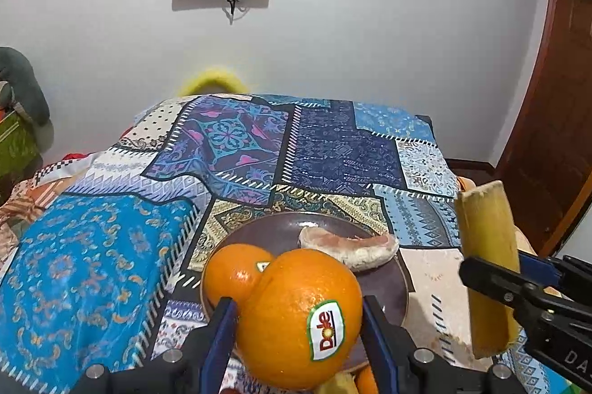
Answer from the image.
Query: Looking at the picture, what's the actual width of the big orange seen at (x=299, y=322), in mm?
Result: 43 mm.
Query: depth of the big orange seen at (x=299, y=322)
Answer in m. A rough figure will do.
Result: 0.09 m.
